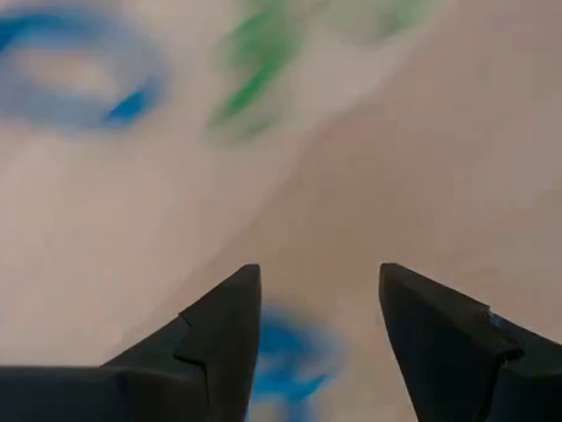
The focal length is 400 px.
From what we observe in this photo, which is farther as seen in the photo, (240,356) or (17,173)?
(17,173)

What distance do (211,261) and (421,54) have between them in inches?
4.43

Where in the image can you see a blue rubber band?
[284, 353]

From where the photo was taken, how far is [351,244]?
0.507 feet

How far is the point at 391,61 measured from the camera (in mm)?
147

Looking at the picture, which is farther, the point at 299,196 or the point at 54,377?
the point at 299,196

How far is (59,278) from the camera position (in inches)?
6.45

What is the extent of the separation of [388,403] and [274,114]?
125 mm

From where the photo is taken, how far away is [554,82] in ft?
0.47

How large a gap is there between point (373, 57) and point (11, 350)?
0.631 feet

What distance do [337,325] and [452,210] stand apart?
6.4 cm

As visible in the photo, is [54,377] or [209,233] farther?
[209,233]

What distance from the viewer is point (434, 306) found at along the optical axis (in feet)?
0.25

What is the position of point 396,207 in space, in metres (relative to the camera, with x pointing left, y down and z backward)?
(-0.045, -0.001, -0.152)

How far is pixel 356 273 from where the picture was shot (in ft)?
0.51

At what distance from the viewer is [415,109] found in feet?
0.49

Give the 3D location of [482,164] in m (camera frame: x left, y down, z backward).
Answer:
(-0.076, -0.018, -0.149)

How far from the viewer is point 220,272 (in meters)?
0.16
